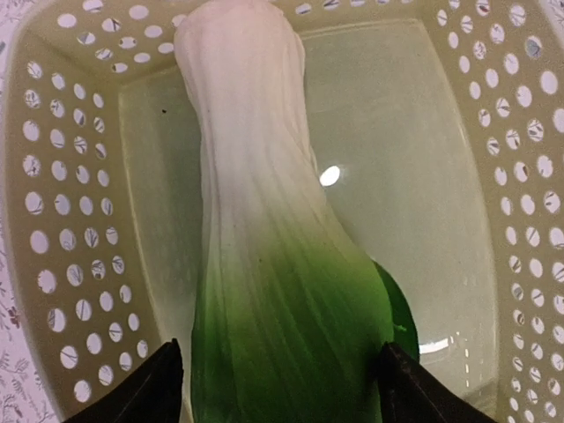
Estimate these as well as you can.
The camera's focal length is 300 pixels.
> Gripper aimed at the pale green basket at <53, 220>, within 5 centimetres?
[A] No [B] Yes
A
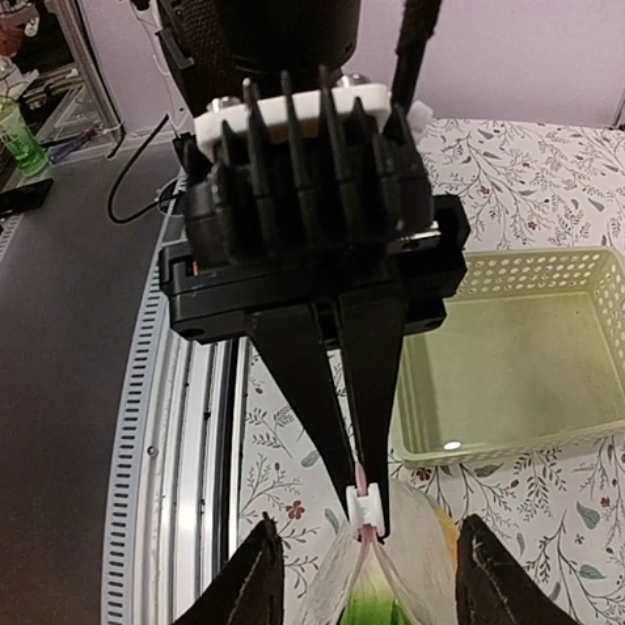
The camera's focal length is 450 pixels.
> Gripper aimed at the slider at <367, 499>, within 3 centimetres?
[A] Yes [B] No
A
